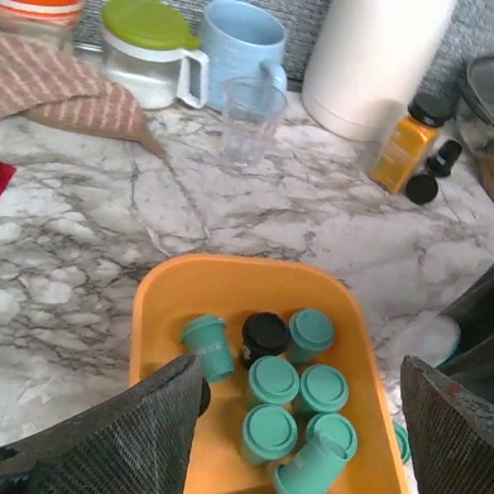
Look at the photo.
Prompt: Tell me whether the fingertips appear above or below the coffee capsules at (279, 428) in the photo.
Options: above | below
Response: above

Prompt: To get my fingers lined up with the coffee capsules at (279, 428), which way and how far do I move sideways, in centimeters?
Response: 1 cm left.

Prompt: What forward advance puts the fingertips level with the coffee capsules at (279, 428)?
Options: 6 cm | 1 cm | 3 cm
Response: 6 cm

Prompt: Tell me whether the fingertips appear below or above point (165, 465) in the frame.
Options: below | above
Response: above

